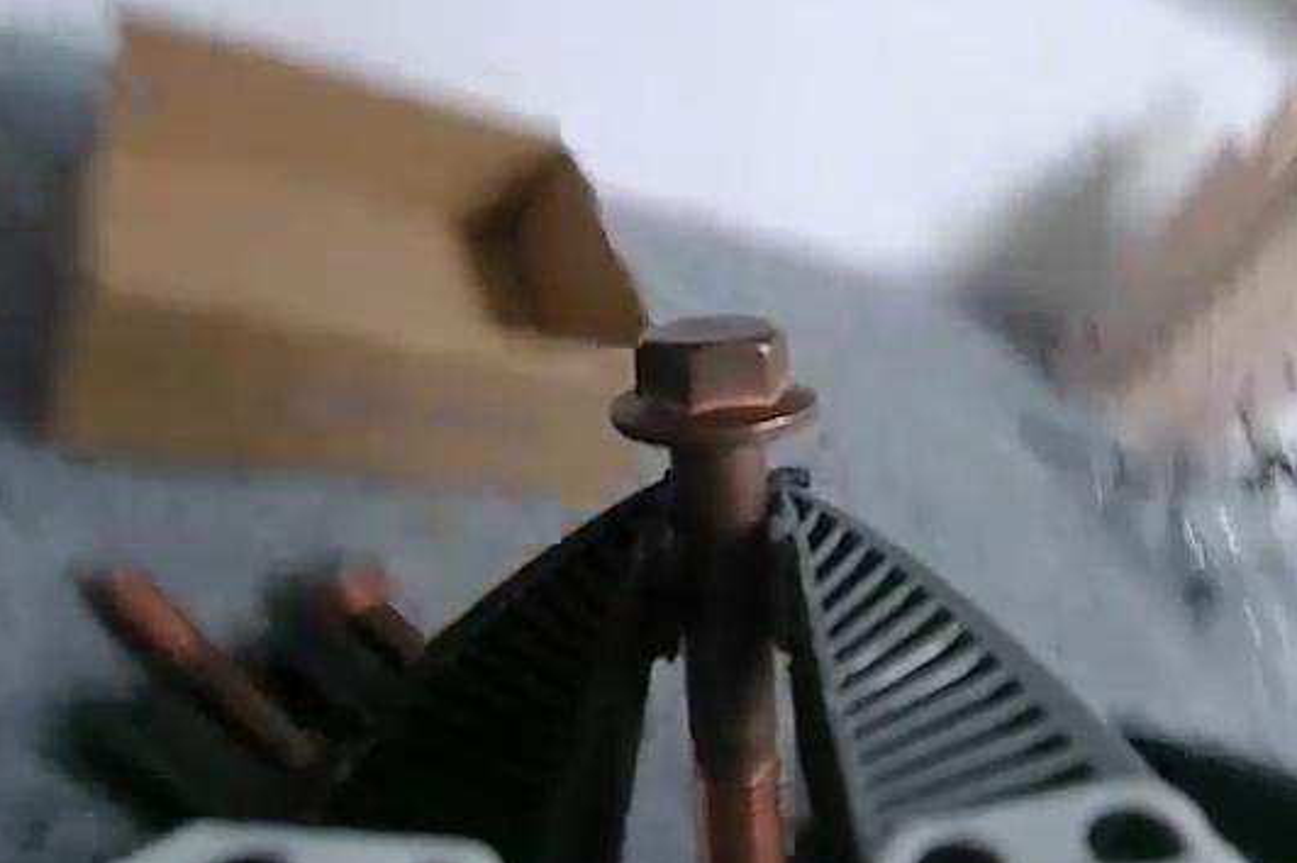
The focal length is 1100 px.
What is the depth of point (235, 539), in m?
0.264
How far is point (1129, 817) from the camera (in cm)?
7.3
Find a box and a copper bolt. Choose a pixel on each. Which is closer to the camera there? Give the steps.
Box: pixel (342, 274), depth ≈ 36.6 cm
Copper bolt: pixel (125, 593), depth ≈ 23.0 cm
Comparison: 23.0 < 36.6
Answer: copper bolt
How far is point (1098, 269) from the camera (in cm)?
71.1
